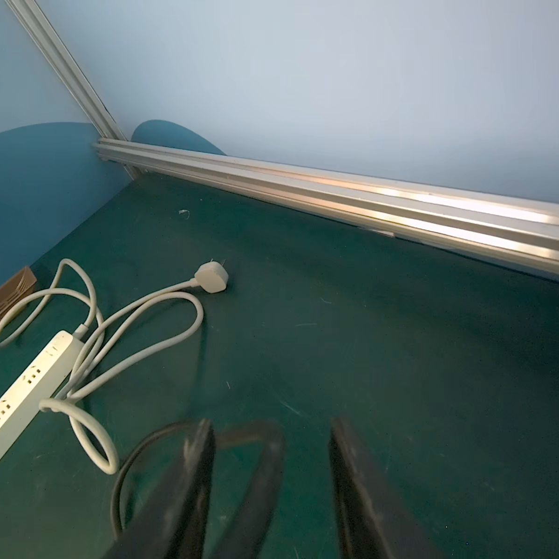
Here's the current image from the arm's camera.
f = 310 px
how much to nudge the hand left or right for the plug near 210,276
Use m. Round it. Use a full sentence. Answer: The left/right gap between the gripper fingers and the plug near 210,276 measures 0.07 m to the left.
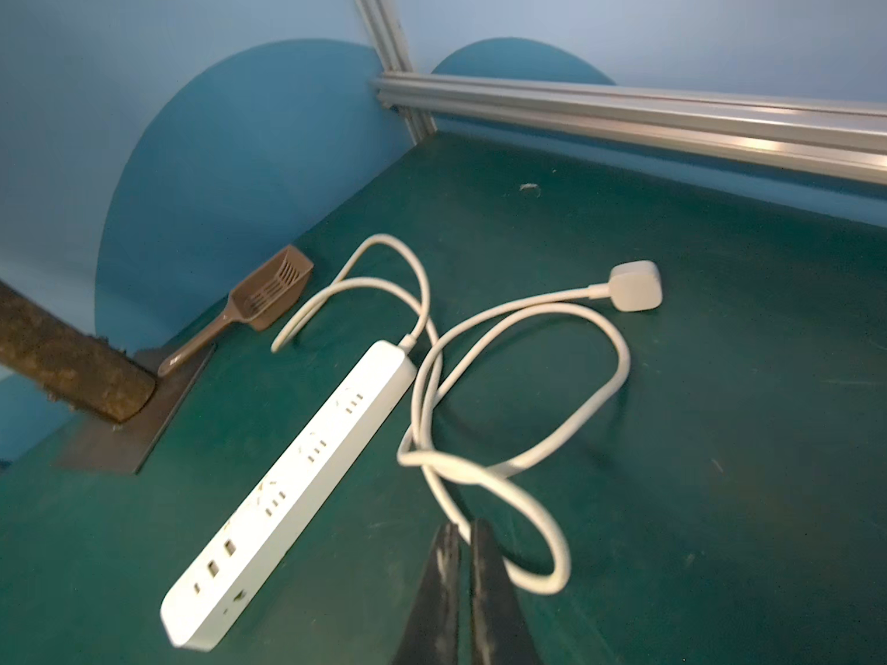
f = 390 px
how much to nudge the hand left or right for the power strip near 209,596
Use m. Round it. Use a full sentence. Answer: The left/right gap between the gripper fingers and the power strip near 209,596 measures 0.16 m to the left.
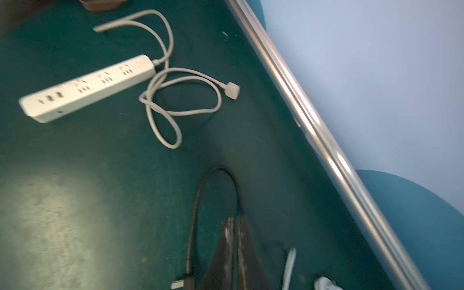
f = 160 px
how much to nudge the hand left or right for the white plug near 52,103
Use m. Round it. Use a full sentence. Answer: The left/right gap between the gripper fingers and the white plug near 52,103 measures 0.33 m to the left.
